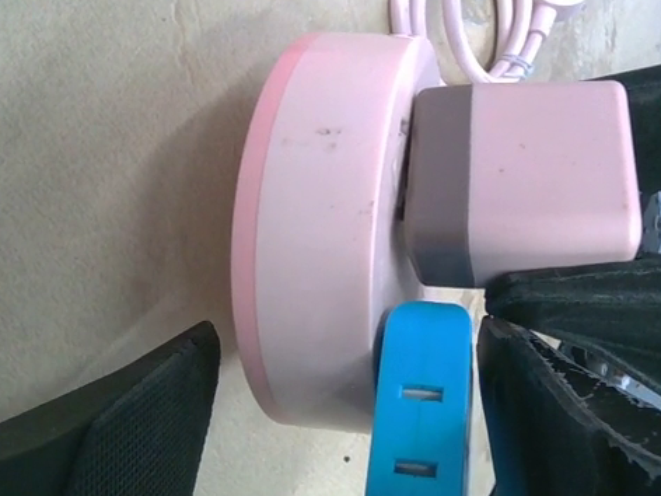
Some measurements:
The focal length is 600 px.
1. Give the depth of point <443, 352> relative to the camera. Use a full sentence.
Along the camera's viewing axis, point <443, 352> is 0.104m out.
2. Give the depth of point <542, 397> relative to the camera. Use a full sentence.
Along the camera's viewing axis, point <542, 397> is 0.098m out.
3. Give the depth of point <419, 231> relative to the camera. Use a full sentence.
Along the camera's viewing axis, point <419, 231> is 0.115m out.
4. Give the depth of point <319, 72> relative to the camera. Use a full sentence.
Along the camera's viewing axis, point <319, 72> is 0.120m out.
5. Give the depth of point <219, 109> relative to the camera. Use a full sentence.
Along the camera's viewing axis, point <219, 109> is 0.170m out.
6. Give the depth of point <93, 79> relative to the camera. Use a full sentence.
Along the camera's viewing axis, point <93, 79> is 0.144m out.
